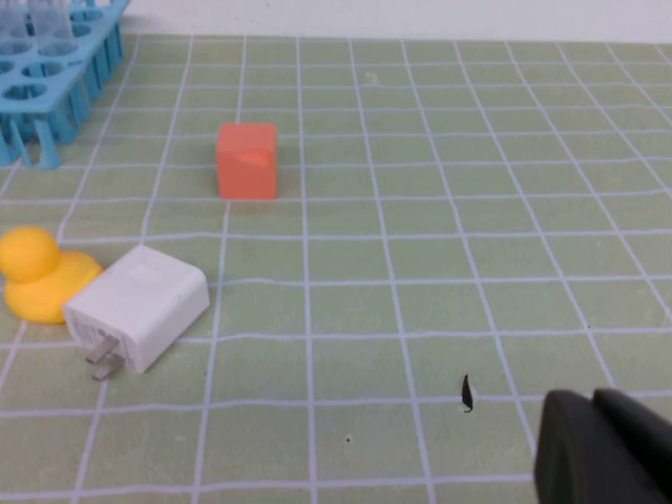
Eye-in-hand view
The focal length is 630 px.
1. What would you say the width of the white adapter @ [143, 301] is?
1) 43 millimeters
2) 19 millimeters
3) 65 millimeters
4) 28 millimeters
3)
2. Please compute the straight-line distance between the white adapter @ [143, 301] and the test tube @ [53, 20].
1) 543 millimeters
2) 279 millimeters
2)
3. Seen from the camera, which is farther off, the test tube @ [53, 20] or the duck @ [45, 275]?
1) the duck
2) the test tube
2)
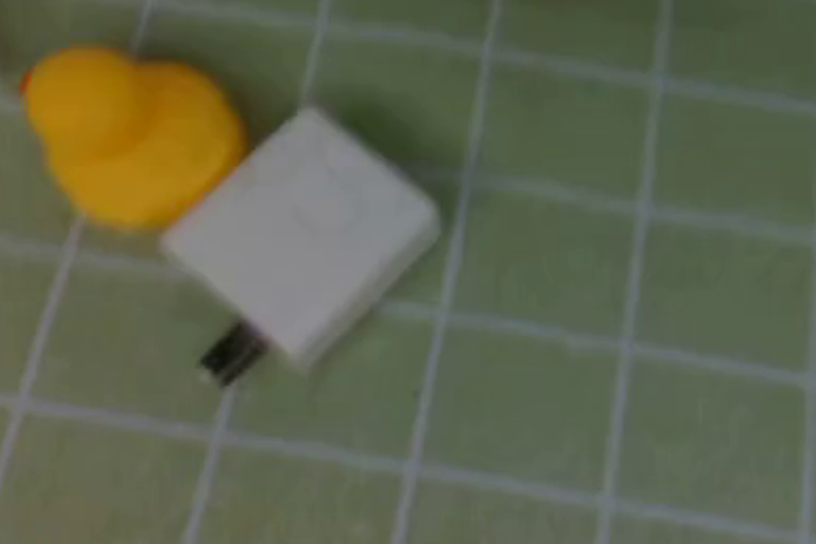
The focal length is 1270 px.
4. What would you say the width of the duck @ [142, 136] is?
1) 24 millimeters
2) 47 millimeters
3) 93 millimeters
2)
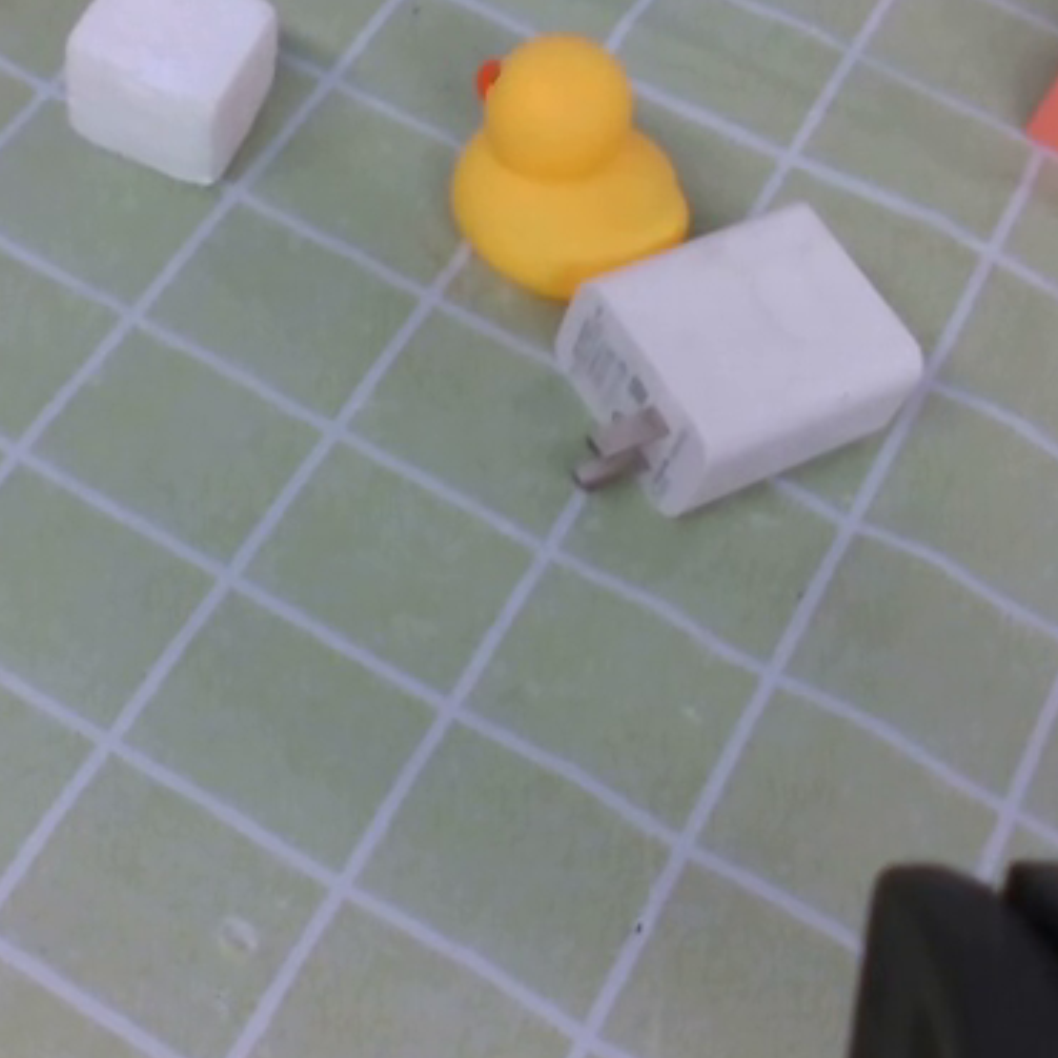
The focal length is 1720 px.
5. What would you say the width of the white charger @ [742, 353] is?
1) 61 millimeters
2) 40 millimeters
1)
